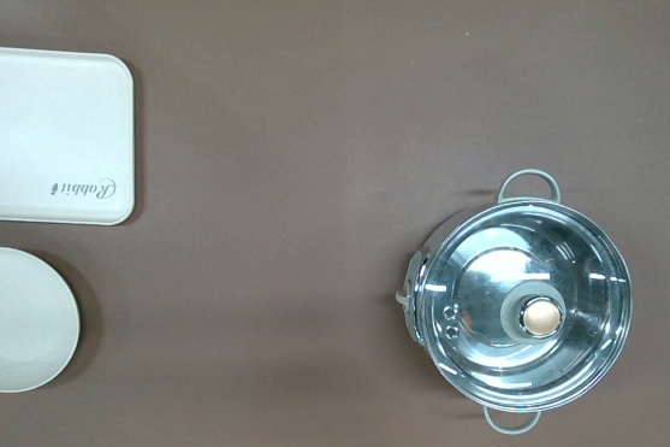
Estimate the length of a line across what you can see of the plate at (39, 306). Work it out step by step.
True size ≈ 17.5 cm
Edge pixels: (39, 259), (39, 386)
Size in pixels = 386 - 259 = 127 px
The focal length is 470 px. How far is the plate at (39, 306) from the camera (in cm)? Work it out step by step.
Distance = focal length · true size / size in pixels = 470 · 17.5 / 127 = 64.8 cm
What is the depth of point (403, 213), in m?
0.638
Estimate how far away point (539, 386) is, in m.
0.569
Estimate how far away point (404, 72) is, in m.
0.617
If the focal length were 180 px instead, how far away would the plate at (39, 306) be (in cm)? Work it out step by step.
Distance = focal length · true size / size in pixels = 180 · 17.5 / 127 = 24.8 cm
